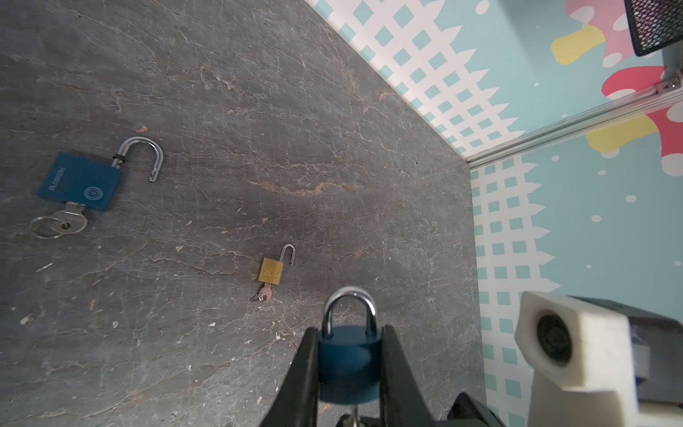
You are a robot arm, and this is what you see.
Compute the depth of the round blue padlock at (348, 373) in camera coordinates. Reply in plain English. The range from the camera to the round blue padlock at (348, 373) is 7.5 centimeters.
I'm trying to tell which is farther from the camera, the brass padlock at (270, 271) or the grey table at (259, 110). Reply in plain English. Of the brass padlock at (270, 271) and the grey table at (259, 110), the one sitting further away is the grey table.
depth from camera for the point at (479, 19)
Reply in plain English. Looking through the camera, the point at (479, 19) is about 44.9 centimeters away.
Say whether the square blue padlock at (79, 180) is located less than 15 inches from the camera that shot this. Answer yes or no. Yes
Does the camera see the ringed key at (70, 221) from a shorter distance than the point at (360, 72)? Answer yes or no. Yes
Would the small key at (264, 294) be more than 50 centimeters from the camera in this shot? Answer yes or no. No
